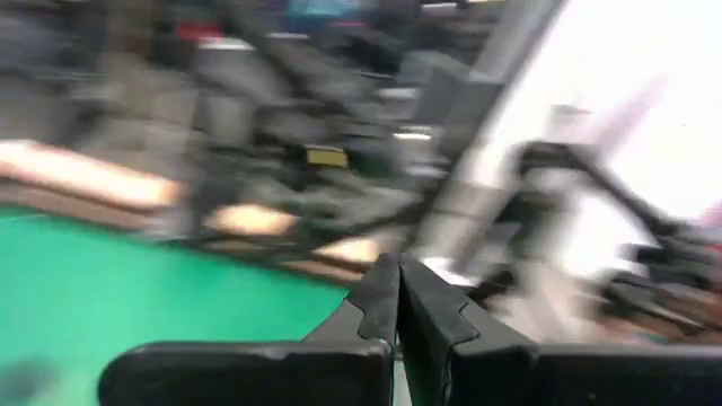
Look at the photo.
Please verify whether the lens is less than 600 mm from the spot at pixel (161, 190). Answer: Nope
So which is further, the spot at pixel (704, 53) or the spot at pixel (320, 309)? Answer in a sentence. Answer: I'd go with the spot at pixel (704, 53).
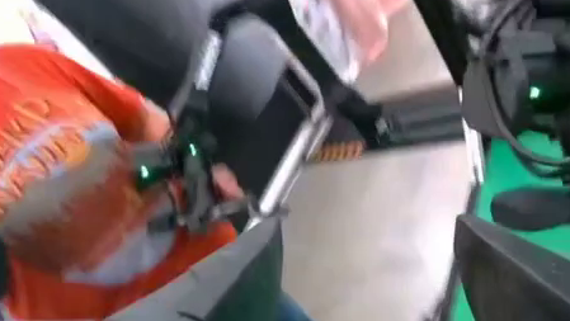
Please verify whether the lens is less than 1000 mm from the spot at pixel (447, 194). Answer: Nope
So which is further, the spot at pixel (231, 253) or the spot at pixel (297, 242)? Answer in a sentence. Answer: I'd go with the spot at pixel (297, 242).
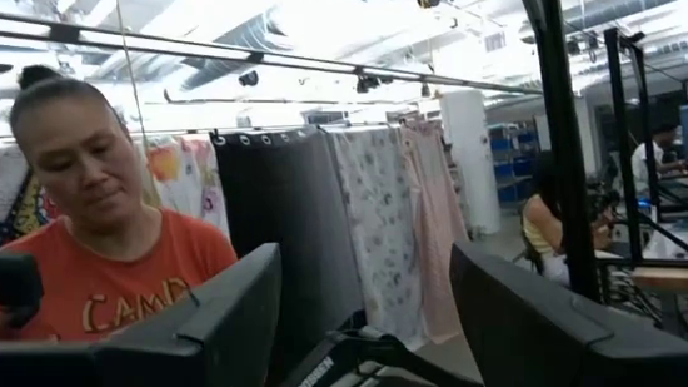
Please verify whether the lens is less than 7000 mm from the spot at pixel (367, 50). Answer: Yep
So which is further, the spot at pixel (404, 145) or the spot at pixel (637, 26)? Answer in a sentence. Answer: I'd go with the spot at pixel (637, 26).
